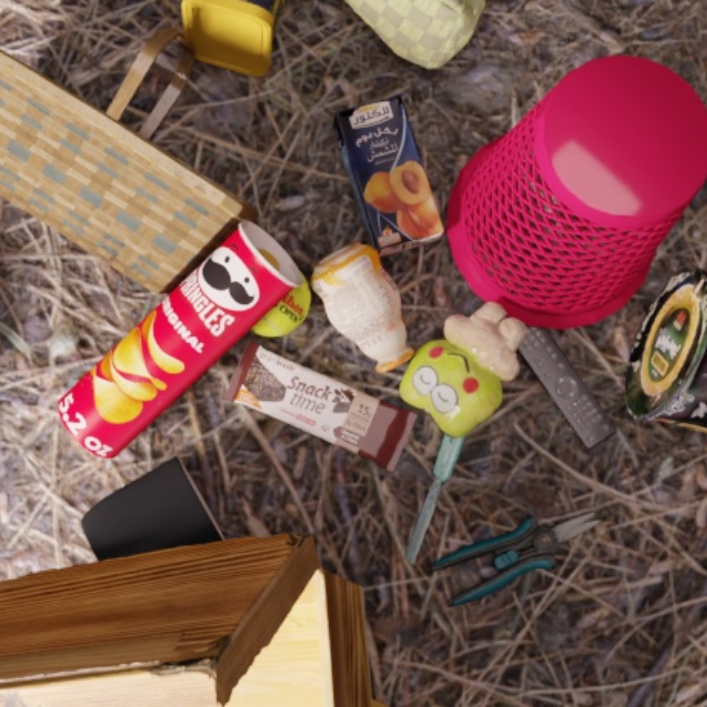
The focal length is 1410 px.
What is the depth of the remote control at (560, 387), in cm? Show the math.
Opposite edges: (525, 329), (602, 441)
Physical size parallel to the image plane ~ 11.6 cm
Size in the image = sqrt((602 - 525)**2 + (441 - 329)**2) = 136 px
Depth = focal length * physical size / size in the image = 1410 * 11.6 / 136 = 120.3 cm
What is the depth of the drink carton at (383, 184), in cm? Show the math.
Opposite edges: (367, 103), (410, 247)
Physical size parallel to the image plane ~ 13.0 cm
Size in the image = sqrt((410 - 367)**2 + (247 - 103)**2) = 150 px
Depth = focal length * physical size / size in the image = 1410 * 13.0 / 150 = 122.2 cm
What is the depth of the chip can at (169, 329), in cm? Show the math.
Opposite edges: (72, 434), (282, 247)
Physical size parallel to the image plane ~ 22.9 cm
Size in the image = sqrt((282 - 72)**2 + (434 - 247)**2) = 281 px
Depth = focal length * physical size / size in the image = 1410 * 22.9 / 281 = 114.9 cm
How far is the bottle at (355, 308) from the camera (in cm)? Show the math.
Opposite edges: (334, 251), (397, 367)
Physical size parallel to the image plane ~ 11.2 cm
Size in the image = sqrt((397 - 334)**2 + (367 - 251)**2) = 132 px
Depth = focal length * physical size / size in the image = 1410 * 11.2 / 132 = 119.6 cm
